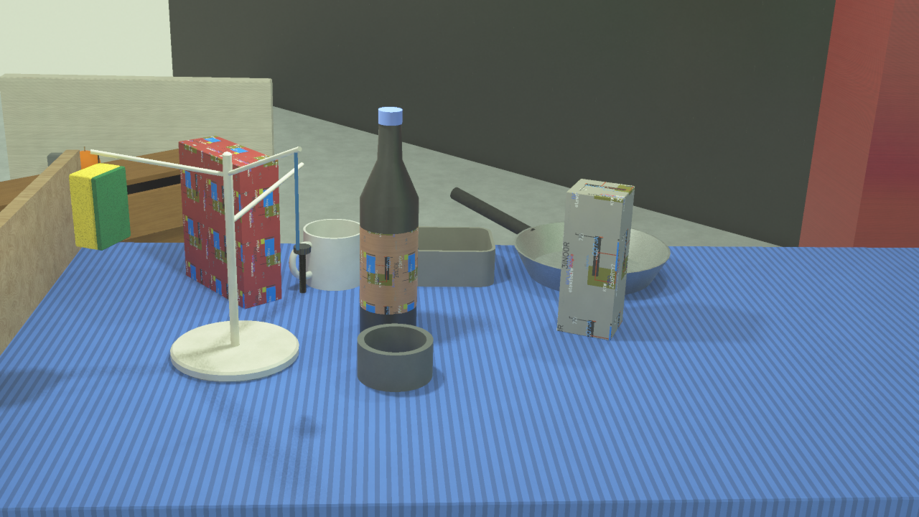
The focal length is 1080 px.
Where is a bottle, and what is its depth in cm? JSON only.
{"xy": [388, 233], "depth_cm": 135.7}
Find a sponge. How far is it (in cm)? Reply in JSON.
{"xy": [100, 206], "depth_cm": 120.6}
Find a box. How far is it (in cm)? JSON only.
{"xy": [248, 228], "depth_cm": 146.3}
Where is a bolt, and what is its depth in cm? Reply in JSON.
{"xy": [301, 253], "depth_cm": 118.6}
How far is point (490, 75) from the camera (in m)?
4.59
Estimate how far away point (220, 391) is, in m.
1.27
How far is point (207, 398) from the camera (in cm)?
125.0
